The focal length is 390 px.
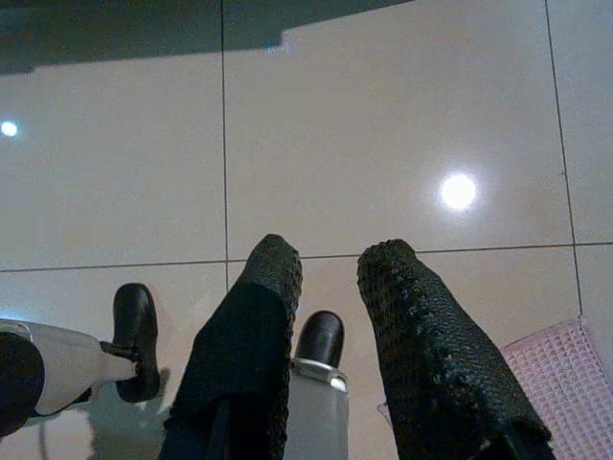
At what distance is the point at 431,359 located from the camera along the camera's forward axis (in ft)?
0.20

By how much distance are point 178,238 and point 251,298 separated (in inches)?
24.88

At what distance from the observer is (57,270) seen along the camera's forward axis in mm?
679

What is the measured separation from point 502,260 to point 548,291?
8.4 cm

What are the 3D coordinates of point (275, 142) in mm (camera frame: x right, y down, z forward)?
(-55, -144, 672)

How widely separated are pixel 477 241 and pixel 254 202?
1.235 feet

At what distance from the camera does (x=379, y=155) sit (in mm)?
659

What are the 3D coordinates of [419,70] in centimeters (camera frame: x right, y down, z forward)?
(19.2, -26.6, 66.3)

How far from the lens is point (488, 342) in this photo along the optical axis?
0.216 ft

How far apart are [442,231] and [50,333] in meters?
0.56

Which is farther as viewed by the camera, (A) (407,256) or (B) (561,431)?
(B) (561,431)

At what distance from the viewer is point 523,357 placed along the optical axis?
60.1 centimetres

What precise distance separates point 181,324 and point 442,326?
660mm

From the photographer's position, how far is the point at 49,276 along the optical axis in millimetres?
680

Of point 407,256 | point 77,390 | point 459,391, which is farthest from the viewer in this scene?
point 77,390

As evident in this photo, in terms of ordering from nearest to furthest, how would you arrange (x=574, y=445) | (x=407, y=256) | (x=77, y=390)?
(x=407, y=256)
(x=77, y=390)
(x=574, y=445)

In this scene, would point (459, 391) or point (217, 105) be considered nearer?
point (459, 391)

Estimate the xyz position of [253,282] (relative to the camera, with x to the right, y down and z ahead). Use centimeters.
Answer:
(-1.0, 1.1, 7.6)

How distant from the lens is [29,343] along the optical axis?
35.6cm

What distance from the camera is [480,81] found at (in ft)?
2.16

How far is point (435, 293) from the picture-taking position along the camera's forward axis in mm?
71

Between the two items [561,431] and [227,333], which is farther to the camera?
[561,431]

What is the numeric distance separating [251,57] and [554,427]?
0.77m
